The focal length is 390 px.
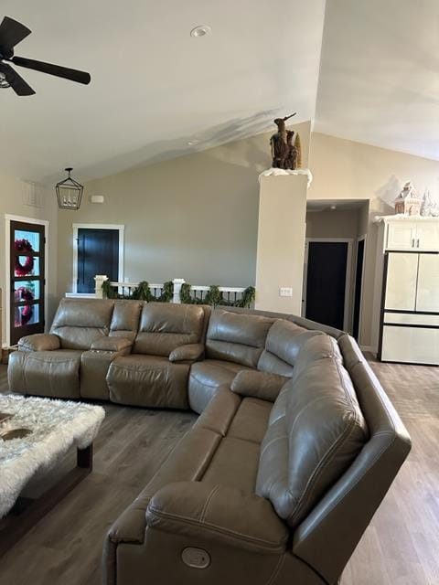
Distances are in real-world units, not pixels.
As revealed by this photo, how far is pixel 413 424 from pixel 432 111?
381cm

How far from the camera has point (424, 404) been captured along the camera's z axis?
14.0 ft

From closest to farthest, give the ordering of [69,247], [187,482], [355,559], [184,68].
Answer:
[187,482] → [355,559] → [184,68] → [69,247]

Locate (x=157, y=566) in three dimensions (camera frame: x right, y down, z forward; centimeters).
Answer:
(-22, 99, 140)

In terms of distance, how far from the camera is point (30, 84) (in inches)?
156

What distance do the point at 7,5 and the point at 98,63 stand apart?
101 centimetres

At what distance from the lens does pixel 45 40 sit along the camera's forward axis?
131 inches

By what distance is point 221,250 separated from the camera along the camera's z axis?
7.05 meters

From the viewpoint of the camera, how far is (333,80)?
15.8 ft

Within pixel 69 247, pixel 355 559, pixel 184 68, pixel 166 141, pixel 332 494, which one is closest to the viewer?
pixel 332 494

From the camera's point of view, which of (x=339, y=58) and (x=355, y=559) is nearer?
(x=355, y=559)

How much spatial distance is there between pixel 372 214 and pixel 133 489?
575cm

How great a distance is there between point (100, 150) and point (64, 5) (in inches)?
120

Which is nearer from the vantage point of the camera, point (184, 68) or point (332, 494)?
point (332, 494)

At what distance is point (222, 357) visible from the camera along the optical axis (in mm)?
4043

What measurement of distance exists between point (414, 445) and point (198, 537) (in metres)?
2.64

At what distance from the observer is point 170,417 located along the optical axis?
12.1 ft

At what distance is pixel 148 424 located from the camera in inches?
138

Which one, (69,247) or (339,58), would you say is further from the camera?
(69,247)

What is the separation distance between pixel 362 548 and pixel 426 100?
4.78 metres

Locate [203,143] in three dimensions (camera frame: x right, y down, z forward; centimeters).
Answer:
(-28, -257, 670)

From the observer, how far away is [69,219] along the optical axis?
7.32 m

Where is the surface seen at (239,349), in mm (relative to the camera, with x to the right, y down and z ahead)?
(200, 580, 3939)
